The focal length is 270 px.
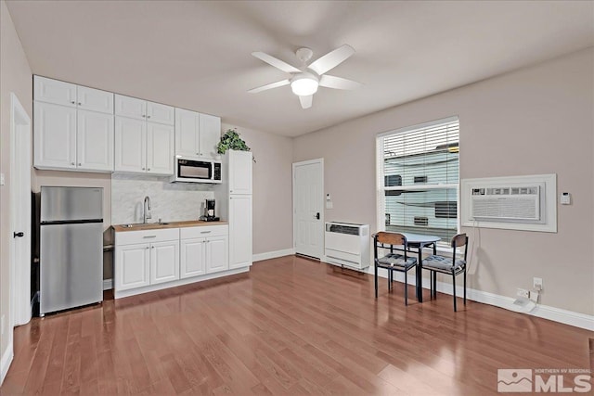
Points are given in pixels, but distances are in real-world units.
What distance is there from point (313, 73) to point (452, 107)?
7.01 ft

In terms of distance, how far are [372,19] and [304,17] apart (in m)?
0.55

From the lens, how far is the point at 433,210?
13.0ft

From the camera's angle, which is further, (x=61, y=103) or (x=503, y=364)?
(x=61, y=103)

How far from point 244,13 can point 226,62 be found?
32.0 inches

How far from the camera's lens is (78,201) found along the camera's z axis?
3.17 metres

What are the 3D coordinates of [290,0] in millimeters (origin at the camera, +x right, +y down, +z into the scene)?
(-52, -1465, 2014)

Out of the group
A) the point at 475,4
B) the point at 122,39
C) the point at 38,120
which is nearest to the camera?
the point at 475,4

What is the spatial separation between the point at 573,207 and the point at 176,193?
5.17 m

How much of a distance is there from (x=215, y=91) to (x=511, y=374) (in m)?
4.15

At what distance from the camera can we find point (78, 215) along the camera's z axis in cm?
318

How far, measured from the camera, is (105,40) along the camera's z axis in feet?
8.17

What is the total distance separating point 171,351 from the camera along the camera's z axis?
7.56 feet

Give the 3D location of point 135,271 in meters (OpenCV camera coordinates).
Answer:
(-2.15, 0.97, 3.61)

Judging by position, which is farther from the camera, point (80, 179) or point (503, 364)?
point (80, 179)

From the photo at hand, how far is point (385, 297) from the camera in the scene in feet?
11.6

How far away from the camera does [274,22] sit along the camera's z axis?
2.26m

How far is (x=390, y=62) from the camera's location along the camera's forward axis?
9.52 feet

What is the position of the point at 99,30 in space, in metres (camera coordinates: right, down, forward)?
(-1.70, -1.45, 2.35)

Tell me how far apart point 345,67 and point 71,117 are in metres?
3.39

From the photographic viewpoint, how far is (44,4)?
204cm

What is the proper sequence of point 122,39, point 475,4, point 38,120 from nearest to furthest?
point 475,4 → point 122,39 → point 38,120

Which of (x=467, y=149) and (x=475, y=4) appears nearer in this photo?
(x=475, y=4)
